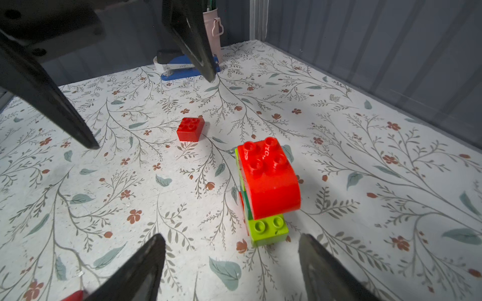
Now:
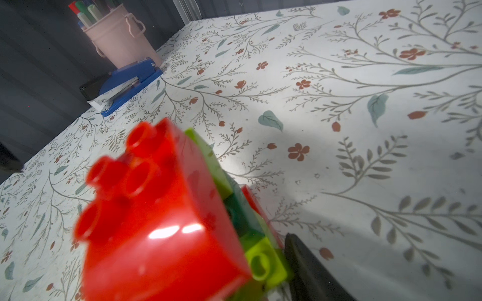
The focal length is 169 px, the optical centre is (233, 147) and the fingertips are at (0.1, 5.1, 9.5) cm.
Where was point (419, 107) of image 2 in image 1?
[375, 192]
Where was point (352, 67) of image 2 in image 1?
[352, 147]
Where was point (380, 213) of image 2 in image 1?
[325, 233]
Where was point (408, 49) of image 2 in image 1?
[390, 156]
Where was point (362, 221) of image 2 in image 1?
[314, 232]
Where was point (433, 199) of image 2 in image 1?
[354, 239]
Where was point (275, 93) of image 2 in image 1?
[297, 136]
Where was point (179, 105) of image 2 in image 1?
[226, 105]
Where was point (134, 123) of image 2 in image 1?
[186, 99]
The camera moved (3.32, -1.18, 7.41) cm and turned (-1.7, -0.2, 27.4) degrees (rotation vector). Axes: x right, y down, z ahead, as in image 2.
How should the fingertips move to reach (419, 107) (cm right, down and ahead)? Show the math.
Match in image 1: (375, 192)
Lens distortion: small
With the camera's turn undone = (375, 192) rotated by (1.7, 0.2, -27.4) degrees = (379, 117)
Parallax in x = 379 - 419 = -40 px
Pixels from centre = 379 - 233 = 146 px
Depth = (focal length * move right - pixels from centre * move ahead) / parallax = (169 * 3.32 - 146 * 7.41) / (-40) = (561.08 - 1081.86) / (-40) = -520.78 / (-40) = 13.0 cm
Right of the camera ≈ 14.4 cm
Down from the camera ≈ -2.9 cm
From the fingertips = (right, down, depth) - fingertips = (14.4, -2.9, 13.0) - (0.1, 5.1, 9.5) = (14.3, -8.0, 3.5) cm
Would the fingertips close on that exact spot? no
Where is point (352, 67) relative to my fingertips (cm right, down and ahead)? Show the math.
Match in image 1: (352, 147)
Lens distortion: small, but non-square pixels can throw off triangulation
Depth ≈ 17.0 cm
Right of the camera ≈ 12.0 cm
Down from the camera ≈ -7.6 cm
From the fingertips = (right, down, depth) - fingertips = (12.0, -7.6, 17.0) - (0.1, 5.1, 9.5) = (11.9, -12.7, 7.5) cm
Would the fingertips close on that exact spot? no
